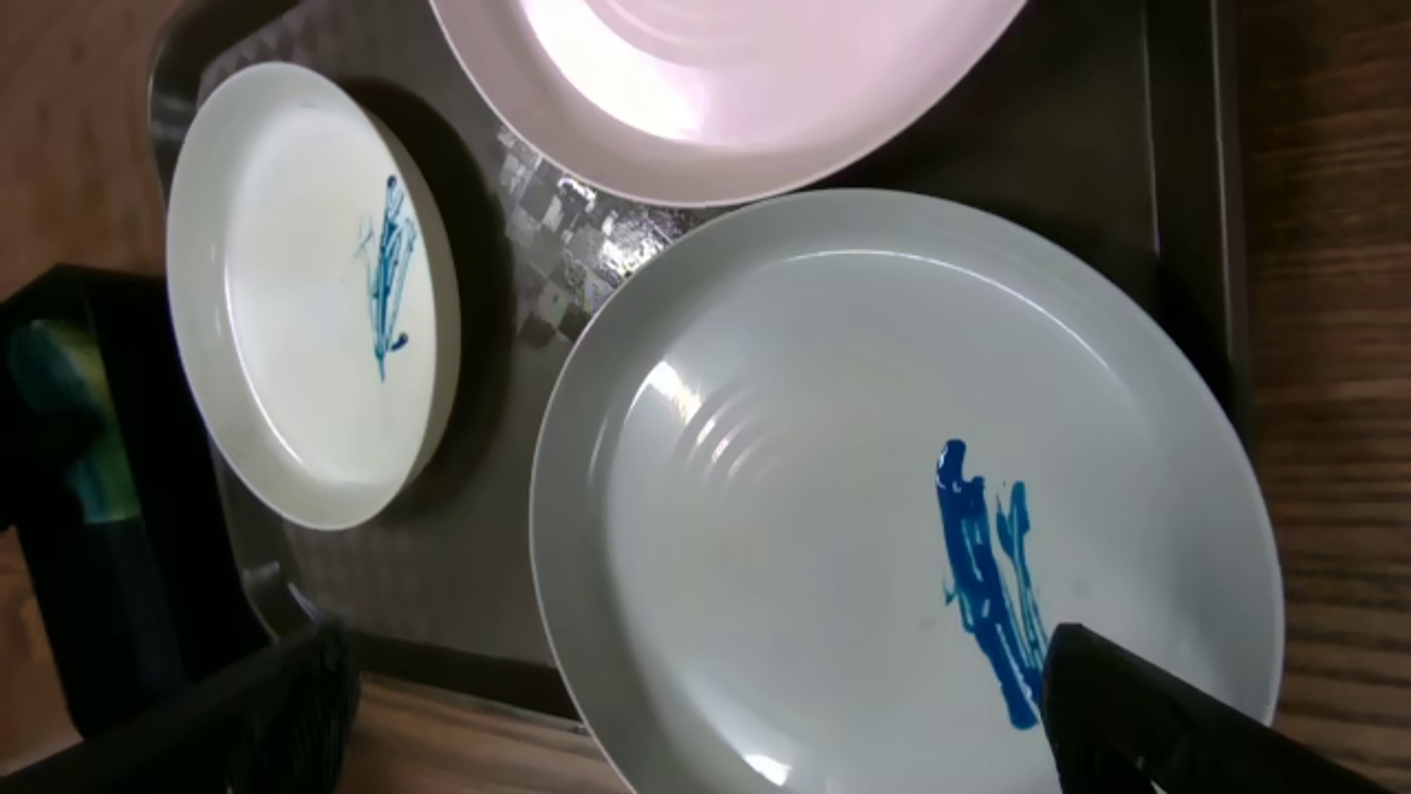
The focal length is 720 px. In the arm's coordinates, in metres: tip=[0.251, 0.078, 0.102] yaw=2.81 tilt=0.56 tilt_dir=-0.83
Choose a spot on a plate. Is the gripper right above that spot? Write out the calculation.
Plate: at (889, 459)
Going straight down, the gripper lands at: (896, 470)
Gap right in the picture ≈ -0.002 m
Gap up in the picture ≈ 0.003 m
Picture right, in the arm's axes = (cos(yaw), sin(yaw)) = (cos(2.81), sin(2.81)) = (-0.946, 0.326)
Picture up, in the arm's axes = (-sin(yaw), cos(yaw)) = (-0.326, -0.946)
Move = gap right × picture right + gap up × picture up = -0.002 × (-0.946, 0.326) + 0.003 × (-0.326, -0.946) = (0.001, -0.003) m
Target = tip + move = (0.251, 0.078) + (0.001, -0.003) = (0.252, 0.075) m
Distance to move = √(0.001² + (-0.003)²) = 0.003 m
Lined up (within 0.02 m)? 0.003 < 0.02, so yes
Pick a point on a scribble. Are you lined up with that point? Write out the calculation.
Scribble: at (1010, 638)
Going straight down, the gripper lands at: (896, 470)
Gap right in the picture ≈ 0.031 m
Gap up in the picture ≈ -0.038 m
Picture right, in the arm's axes = (cos(yaw), sin(yaw)) = (cos(2.81), sin(2.81)) = (-0.946, 0.326)
Picture up, in the arm's axes = (-sin(yaw), cos(yaw)) = (-0.326, -0.946)
Move = gap right × picture right + gap up × picture up = 0.031 × (-0.946, 0.326) + (-0.038) × (-0.326, -0.946) = (-0.017, 0.046) m
Target = tip + move = (0.251, 0.078) + (-0.017, 0.046) = (0.234, 0.124) m
Distance to move = √((-0.017)² + 0.046²) = 0.049 m
Lined up (within 0.02 m)? 0.049 ≥ 0.02, so no
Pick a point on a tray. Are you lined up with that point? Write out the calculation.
Tray: at (1081, 140)
Going straight down, the gripper lands at: (896, 470)
Gap right in the picture ≈ 0.037 m
Gap up in the picture ≈ 0.080 m
Picture right, in the arm's axes = (cos(yaw), sin(yaw)) = (cos(2.81), sin(2.81)) = (-0.946, 0.326)
Picture up, in the arm's axes = (-sin(yaw), cos(yaw)) = (-0.326, -0.946)
Move = gap right × picture right + gap up × picture up = 0.037 × (-0.946, 0.326) + 0.080 × (-0.326, -0.946) = (-0.061, -0.064) m
Target = tip + move = (0.251, 0.078) + (-0.061, -0.064) = (0.190, 0.014) m
Distance to move = √((-0.061)² + (-0.064)²) = 0.088 m
Lined up (within 0.02 m)? 0.088 ≥ 0.02, so no
